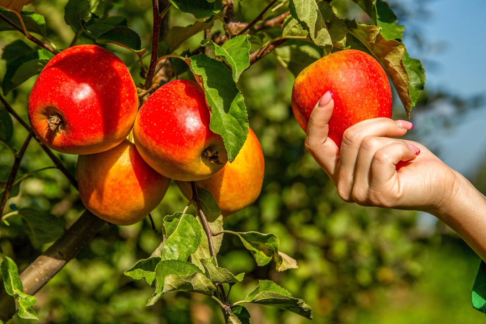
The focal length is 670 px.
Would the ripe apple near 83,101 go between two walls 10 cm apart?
yes
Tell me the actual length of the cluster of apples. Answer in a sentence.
Taking its longest dimension, the cluster of apples measures about 16.9 cm.
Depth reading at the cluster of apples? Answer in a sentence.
The camera is separated from the cluster of apples by 44.4 cm.
